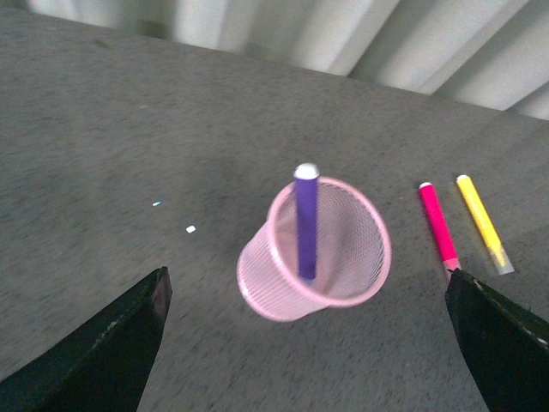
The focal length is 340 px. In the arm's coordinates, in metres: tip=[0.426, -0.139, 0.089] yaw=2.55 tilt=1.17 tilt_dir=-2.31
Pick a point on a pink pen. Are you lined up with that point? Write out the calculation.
Pink pen: at (427, 193)
Where the gripper would land if lowered vertically: (199, 383)
Offset right in the image ≈ 0.241 m
Offset up in the image ≈ 0.216 m
Image right, in the arm's axes = (cos(yaw), sin(yaw)) = (cos(2.55), sin(2.55)) = (-0.830, 0.558)
Image up, in the arm's axes = (-sin(yaw), cos(yaw)) = (-0.558, -0.830)
Move = offset right × image right + offset up × image up = 0.241 × (-0.830, 0.558) + 0.216 × (-0.558, -0.830) = (-0.321, -0.045) m
New position = tip + move = (0.426, -0.139) + (-0.321, -0.045) = (0.105, -0.184) m
Length of the move = √((-0.321)² + (-0.045)²) = 0.324 m
Lined up (within 0.02 m)? 0.324 ≥ 0.02, so no
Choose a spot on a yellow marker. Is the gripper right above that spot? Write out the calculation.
Yellow marker: at (466, 184)
Where the gripper would land if lowered vertically: (199, 383)
Offset right in the image ≈ 0.307 m
Offset up in the image ≈ 0.244 m
Image right, in the arm's axes = (cos(yaw), sin(yaw)) = (cos(2.55), sin(2.55)) = (-0.830, 0.558)
Image up, in the arm's axes = (-sin(yaw), cos(yaw)) = (-0.558, -0.830)
Move = offset right × image right + offset up × image up = 0.307 × (-0.830, 0.558) + 0.244 × (-0.558, -0.830) = (-0.391, -0.031) m
New position = tip + move = (0.426, -0.139) + (-0.391, -0.031) = (0.035, -0.170) m
Length of the move = √((-0.391)² + (-0.031)²) = 0.392 m
Lined up (within 0.02 m)? 0.392 ≥ 0.02, so no
